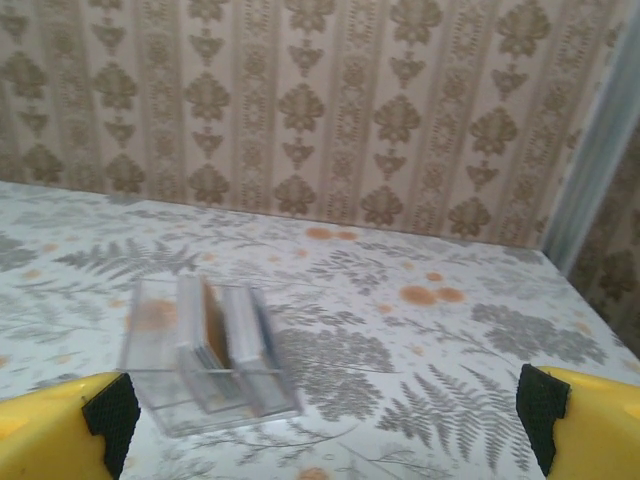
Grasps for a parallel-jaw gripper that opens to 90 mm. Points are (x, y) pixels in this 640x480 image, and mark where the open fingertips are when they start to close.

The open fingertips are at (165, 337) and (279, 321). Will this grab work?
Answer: Yes

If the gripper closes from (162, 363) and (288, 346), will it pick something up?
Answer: Yes

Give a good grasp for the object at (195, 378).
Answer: [[163, 342], [285, 333]]

